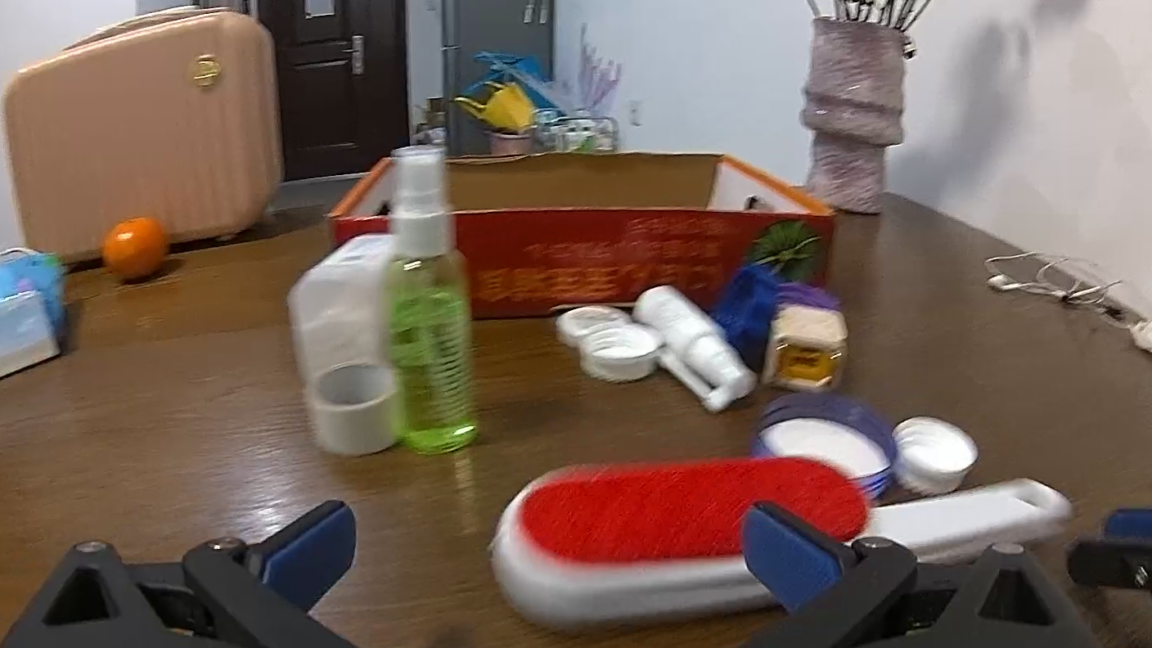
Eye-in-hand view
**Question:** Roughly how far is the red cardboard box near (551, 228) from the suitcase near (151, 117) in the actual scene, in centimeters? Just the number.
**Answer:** 43

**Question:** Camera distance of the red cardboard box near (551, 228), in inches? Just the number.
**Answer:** 14

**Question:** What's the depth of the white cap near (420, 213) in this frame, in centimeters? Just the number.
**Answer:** 22

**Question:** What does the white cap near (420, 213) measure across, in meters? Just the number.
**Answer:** 0.02

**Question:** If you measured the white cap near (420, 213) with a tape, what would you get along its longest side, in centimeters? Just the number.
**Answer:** 4

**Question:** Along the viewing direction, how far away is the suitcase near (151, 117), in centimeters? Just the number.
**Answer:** 47

